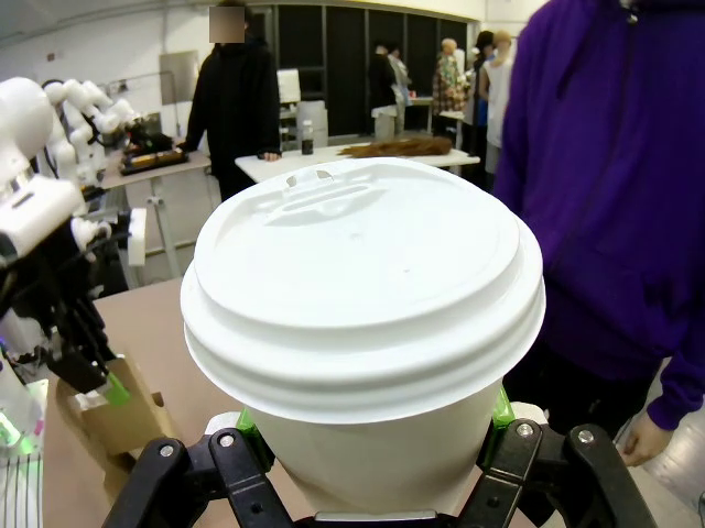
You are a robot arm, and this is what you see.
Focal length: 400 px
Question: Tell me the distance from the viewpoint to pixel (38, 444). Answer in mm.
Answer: 600 mm

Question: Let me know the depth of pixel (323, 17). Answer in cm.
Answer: 577.9 cm

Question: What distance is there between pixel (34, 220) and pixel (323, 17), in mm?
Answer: 7039 mm

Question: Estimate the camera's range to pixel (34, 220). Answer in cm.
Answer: 20.4 cm

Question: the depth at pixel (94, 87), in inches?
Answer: 79.8 in

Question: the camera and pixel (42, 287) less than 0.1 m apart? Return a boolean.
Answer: false

